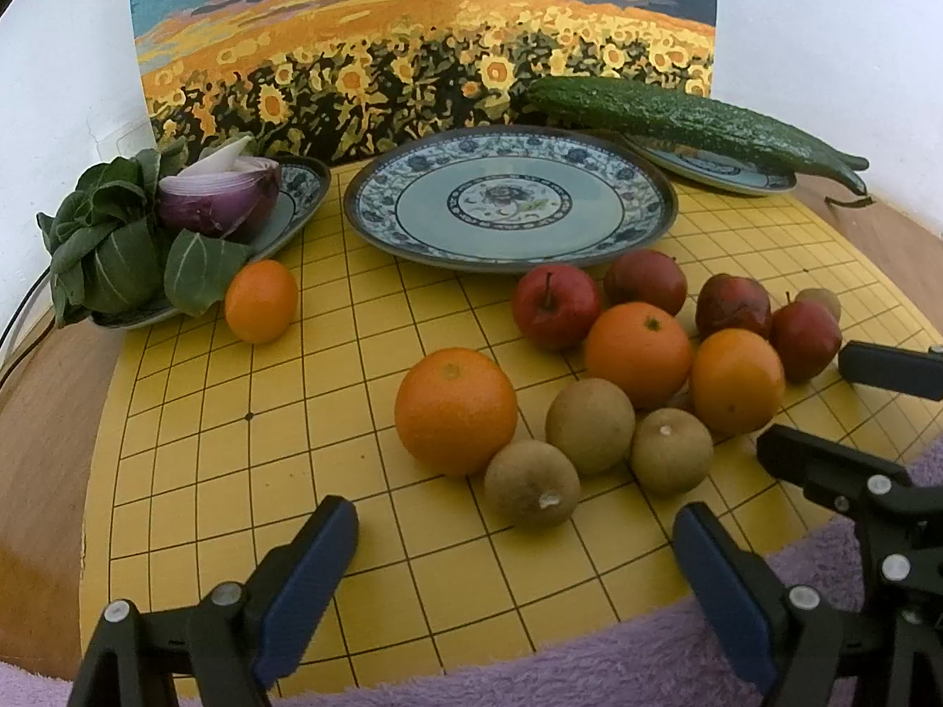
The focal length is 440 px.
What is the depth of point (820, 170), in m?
0.24
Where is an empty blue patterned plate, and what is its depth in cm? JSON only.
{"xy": [511, 204], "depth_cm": 21.9}
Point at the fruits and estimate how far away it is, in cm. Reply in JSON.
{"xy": [603, 371], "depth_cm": 13.1}
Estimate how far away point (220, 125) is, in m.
0.23
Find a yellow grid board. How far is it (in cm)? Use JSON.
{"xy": [248, 470], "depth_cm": 12.6}
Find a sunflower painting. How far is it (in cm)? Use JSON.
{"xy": [426, 45], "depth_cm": 24.3}
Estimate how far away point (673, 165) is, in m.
0.24
